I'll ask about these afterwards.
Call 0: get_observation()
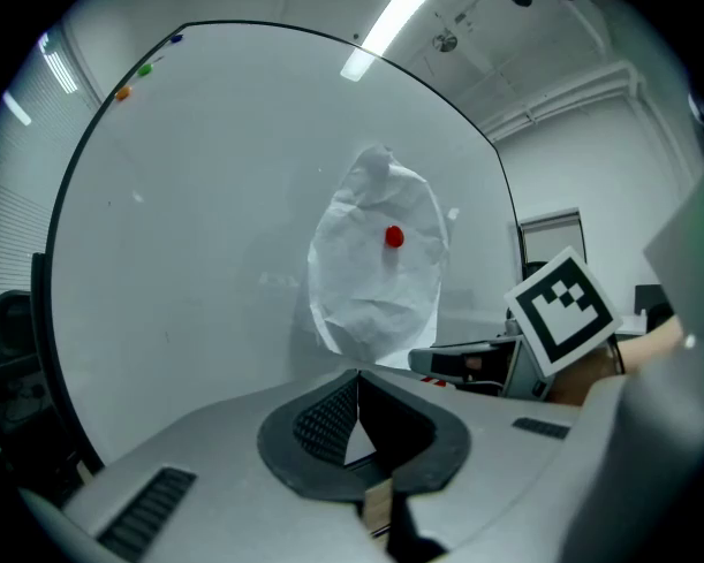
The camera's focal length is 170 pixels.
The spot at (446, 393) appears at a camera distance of 0.068 metres.
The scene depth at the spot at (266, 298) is 0.160 metres.
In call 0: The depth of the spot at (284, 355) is 0.163 metres.
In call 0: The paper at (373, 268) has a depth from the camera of 0.213 metres.
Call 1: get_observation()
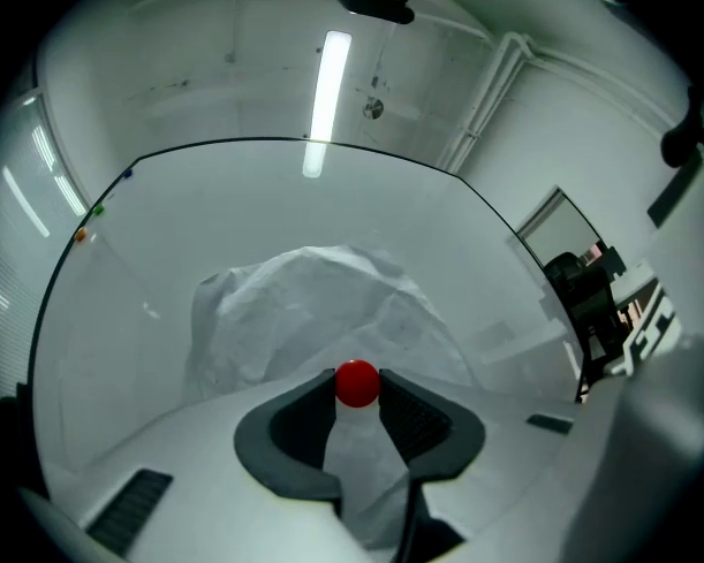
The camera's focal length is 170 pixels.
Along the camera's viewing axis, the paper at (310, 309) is 0.153 metres out.
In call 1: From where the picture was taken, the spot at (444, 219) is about 0.341 metres away.
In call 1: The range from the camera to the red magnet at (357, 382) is 0.092 metres.
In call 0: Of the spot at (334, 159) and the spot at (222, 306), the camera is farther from the spot at (334, 159).
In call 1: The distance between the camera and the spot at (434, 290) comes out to 0.204 metres.
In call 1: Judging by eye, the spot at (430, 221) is 0.312 metres from the camera.
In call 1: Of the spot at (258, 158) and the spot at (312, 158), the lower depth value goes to the spot at (258, 158).
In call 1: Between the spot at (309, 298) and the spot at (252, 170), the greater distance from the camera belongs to the spot at (252, 170).
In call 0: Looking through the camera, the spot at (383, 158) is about 0.229 metres away.
